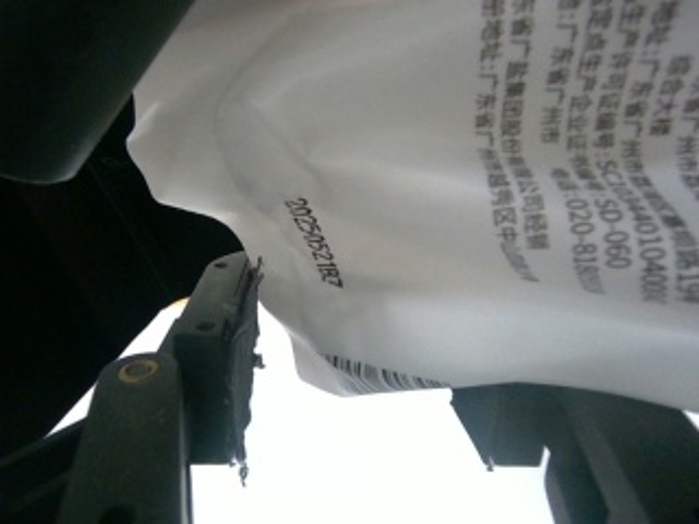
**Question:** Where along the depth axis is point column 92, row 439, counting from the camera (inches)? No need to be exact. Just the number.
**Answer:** 2

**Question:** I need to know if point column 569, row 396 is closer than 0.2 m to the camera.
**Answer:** Yes

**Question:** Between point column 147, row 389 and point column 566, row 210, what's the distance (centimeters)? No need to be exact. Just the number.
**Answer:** 6

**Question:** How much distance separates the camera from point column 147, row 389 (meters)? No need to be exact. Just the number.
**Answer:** 0.07

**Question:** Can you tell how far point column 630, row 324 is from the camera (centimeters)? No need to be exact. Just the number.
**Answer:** 6

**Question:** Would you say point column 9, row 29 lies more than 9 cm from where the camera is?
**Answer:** No

